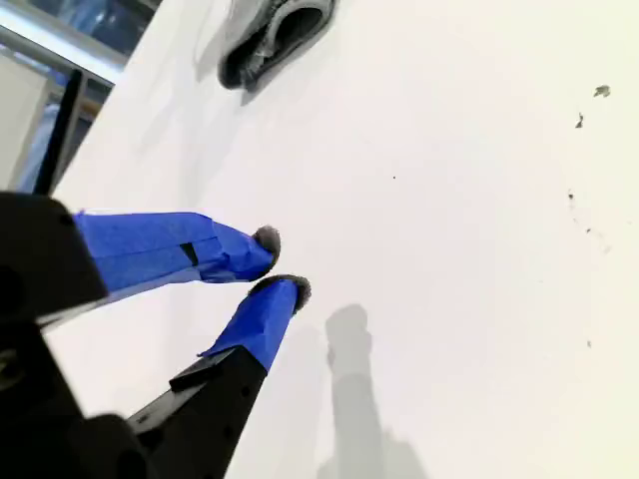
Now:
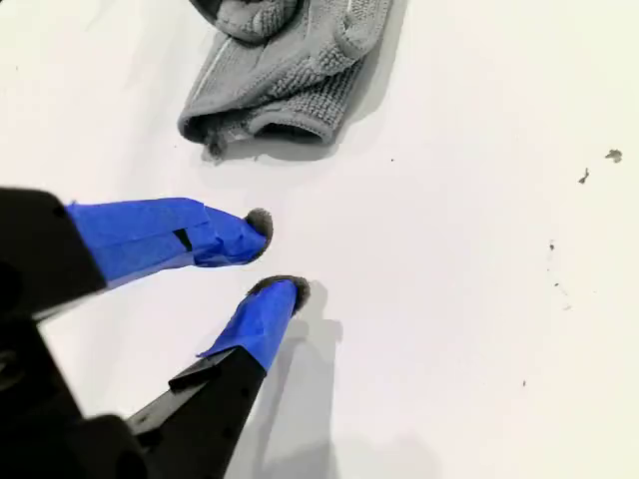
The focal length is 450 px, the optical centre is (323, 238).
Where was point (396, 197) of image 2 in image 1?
[406, 208]
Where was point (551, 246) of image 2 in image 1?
[570, 196]
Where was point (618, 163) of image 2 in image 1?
[608, 97]
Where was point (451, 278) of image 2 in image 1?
[479, 265]
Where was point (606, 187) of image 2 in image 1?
[605, 122]
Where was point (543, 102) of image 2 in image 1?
[518, 73]
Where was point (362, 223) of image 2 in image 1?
[380, 243]
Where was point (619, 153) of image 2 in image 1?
[607, 87]
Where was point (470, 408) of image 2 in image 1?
[538, 395]
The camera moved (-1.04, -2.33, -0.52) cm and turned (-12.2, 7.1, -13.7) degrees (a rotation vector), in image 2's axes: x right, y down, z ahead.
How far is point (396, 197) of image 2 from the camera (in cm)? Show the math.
In image 1: (406, 208)
Lens distortion: small
Without the rotation = (406, 208) rotated by (12.2, -7.1, 13.7) degrees = (368, 126)
Parallax in y = 126 - 197 = -71 px
Pixels from centre = 126 - 238 = -112 px
Depth = (focal length × move down - pixels from centre × move ahead) / parallax = (450 × (-2.33) - (-112) × (-0.52)) / (-71) = (-1048.5 - 58.24) / (-71) = -1106.74 / (-71) = 15.6 cm
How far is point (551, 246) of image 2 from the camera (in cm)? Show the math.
In image 1: (570, 196)
Lens distortion: small
Without the rotation = (570, 196) rotated by (12.2, -7.1, 13.7) degrees = (522, 155)
Parallax in y = 155 - 246 = -91 px
Pixels from centre = 155 - 238 = -83 px
Depth = (focal length × move down - pixels from centre × move ahead) / parallax = (450 × (-2.33) - (-83) × (-0.52)) / (-91) = (-1048.5 - 43.16) / (-91) = -1091.66 / (-91) = 12.0 cm
